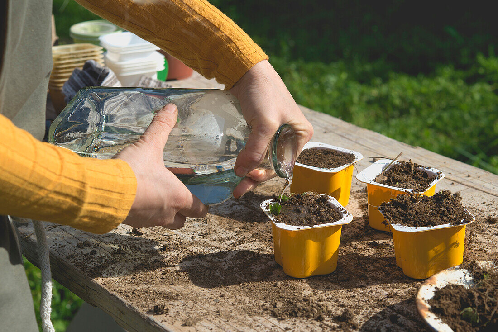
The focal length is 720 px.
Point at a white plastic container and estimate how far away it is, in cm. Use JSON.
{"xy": [136, 63], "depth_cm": 101.3}
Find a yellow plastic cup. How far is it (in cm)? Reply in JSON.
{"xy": [428, 248], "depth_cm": 64.7}
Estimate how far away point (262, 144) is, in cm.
66.6
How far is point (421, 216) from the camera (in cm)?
65.6
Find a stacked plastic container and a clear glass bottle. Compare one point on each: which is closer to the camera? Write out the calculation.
Stacked plastic container: pixel (131, 57), depth ≈ 101.5 cm
Clear glass bottle: pixel (185, 142), depth ≈ 71.5 cm
Comparison: 71.5 < 101.5
Closer: clear glass bottle
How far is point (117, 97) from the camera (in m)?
0.735
